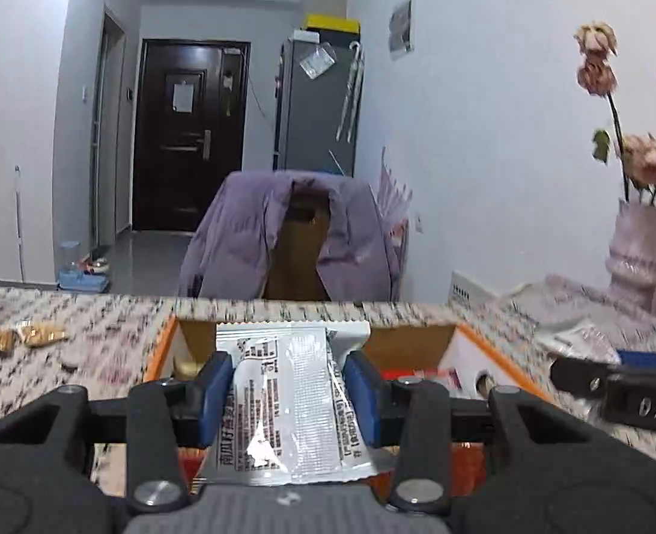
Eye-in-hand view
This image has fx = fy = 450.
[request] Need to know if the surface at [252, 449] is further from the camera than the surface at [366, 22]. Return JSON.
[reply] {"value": false}
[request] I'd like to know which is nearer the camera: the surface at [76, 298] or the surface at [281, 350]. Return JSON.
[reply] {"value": "surface at [281, 350]"}
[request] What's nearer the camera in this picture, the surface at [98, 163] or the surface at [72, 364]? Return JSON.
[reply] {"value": "surface at [72, 364]"}
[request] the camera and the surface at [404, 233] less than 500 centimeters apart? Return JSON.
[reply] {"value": true}
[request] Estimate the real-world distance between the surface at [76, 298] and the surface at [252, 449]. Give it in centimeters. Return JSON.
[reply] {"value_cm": 64.6}
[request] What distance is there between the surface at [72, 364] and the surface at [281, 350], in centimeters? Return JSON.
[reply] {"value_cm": 42.4}
